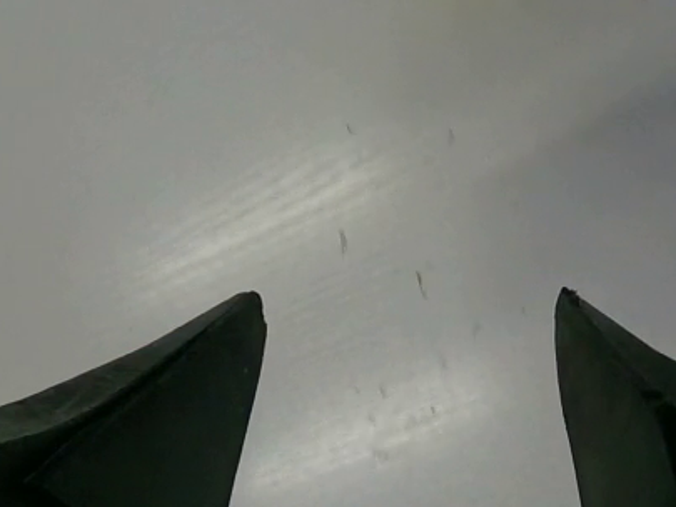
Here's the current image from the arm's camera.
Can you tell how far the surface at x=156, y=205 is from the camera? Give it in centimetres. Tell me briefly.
Its depth is about 29.8 cm.
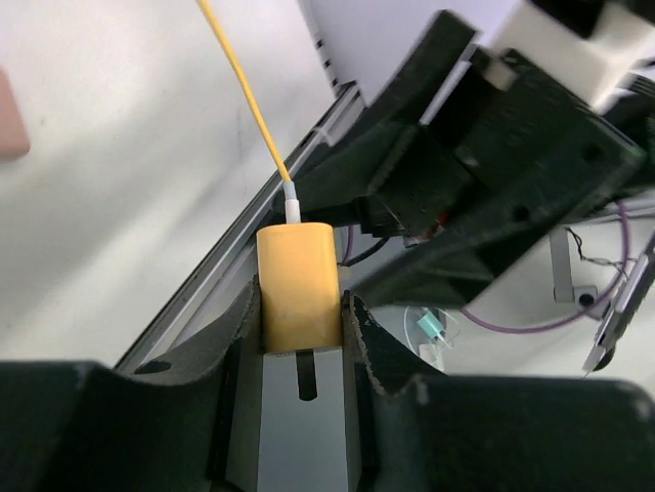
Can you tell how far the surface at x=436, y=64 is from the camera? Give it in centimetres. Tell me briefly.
Its depth is about 18.4 cm.
